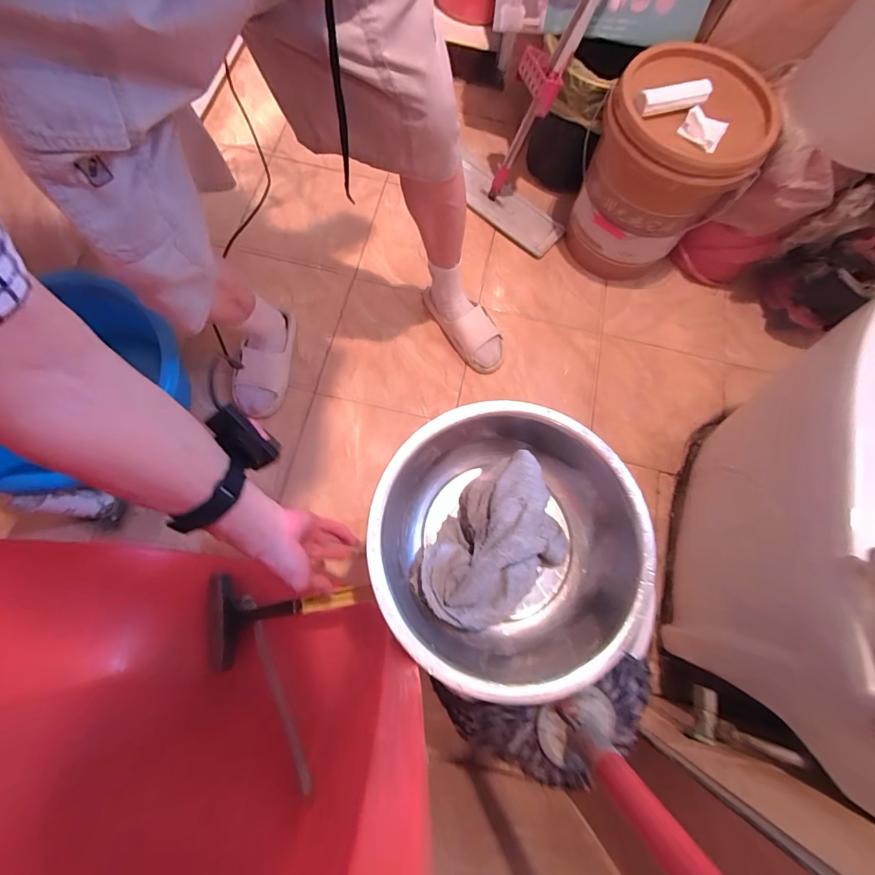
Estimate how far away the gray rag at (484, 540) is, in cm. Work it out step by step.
Opposite edges: (430, 608), (549, 490)
Real size ≈ 17.9 cm
Size in pixels = √((549 - 430)² + (608 - 490)²) = 168 px
Focal length ≈ 400 px
Distance = focal length × real size / size in pixels = 400 × 17.9 / 168 = 42.6 cm
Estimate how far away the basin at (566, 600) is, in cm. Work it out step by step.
Opposite edges: (510, 400), (510, 705)
Real size ≈ 32.8 cm
Size in pixels = 705 - 400 = 305 px
Distance = focal length × real size / size in pixels = 400 × 32.8 / 305 = 43.0 cm
